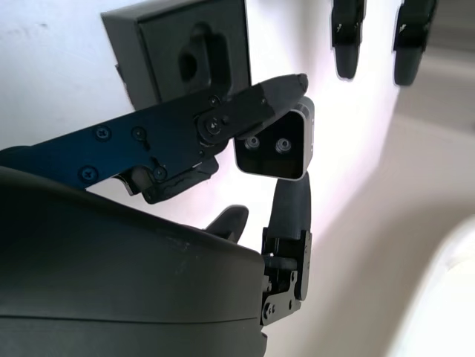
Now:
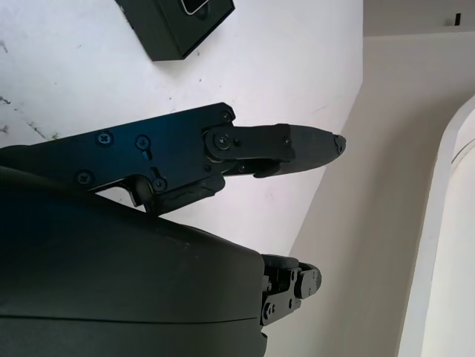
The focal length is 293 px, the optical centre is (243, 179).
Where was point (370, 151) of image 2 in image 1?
[373, 244]
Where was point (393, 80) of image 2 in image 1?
[417, 176]
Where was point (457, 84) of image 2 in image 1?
out of view
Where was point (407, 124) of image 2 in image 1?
[419, 228]
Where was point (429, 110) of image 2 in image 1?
[446, 220]
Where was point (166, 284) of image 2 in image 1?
on the gripper
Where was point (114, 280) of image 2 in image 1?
on the gripper
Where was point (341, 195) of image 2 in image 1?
[329, 284]
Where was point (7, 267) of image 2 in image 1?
on the gripper
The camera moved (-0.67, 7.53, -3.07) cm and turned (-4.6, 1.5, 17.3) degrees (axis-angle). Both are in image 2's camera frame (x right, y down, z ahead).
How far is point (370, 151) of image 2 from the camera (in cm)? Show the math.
Match in image 1: (373, 244)
Lens distortion: small
Without the rotation = (373, 244) rotated by (4.6, -1.5, -17.3) degrees = (373, 180)
Shift in y = 180 - 151 = 29 px
Pixels from centre = 180 - 179 = 1 px
Depth = (focal length * move down - pixels from centre * move ahead) / shift = (293 * 7.53 - 1 * (-3.07)) / 29 = (2206.29 - (-3.07)) / 29 = 2209.36 / 29 = 76.2 cm
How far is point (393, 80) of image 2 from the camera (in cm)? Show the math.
Match in image 1: (417, 176)
Lens distortion: small
Without the rotation = (417, 176) rotated by (4.6, -1.5, -17.3) degrees = (397, 103)
Shift in y = 103 - 80 = 23 px
Pixels from centre = 103 - 179 = -76 px
Depth = (focal length * move down - pixels from centre * move ahead) / shift = (293 * 7.53 - (-76) * (-3.07)) / 23 = (2206.29 - 233.32) / 23 = 1972.97 / 23 = 85.8 cm
